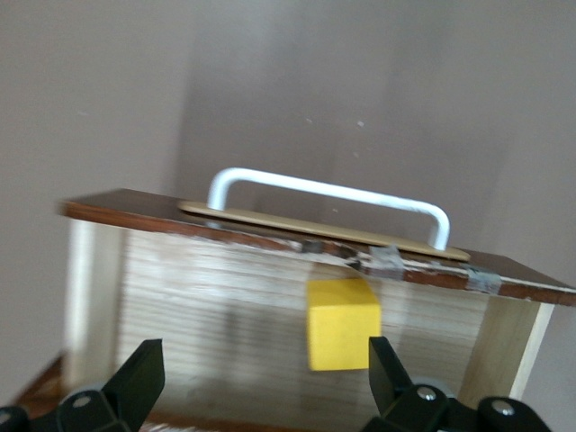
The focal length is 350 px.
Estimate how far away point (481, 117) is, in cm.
36.5
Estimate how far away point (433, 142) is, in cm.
37.1
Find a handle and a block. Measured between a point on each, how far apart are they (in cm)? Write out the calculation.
Handle: at (328, 193), depth ≈ 22.9 cm
Block: at (343, 324), depth ≈ 22.8 cm
Difference across the image ≈ 8.6 cm
Depth difference = 22.9 - 22.8 = 0.1 cm
Straight-line distance = sqrt(difference across the image^2 + depth difference^2) = sqrt(8.6^2 + 0.1^2) = 8.6 cm
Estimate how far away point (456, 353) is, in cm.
28.9
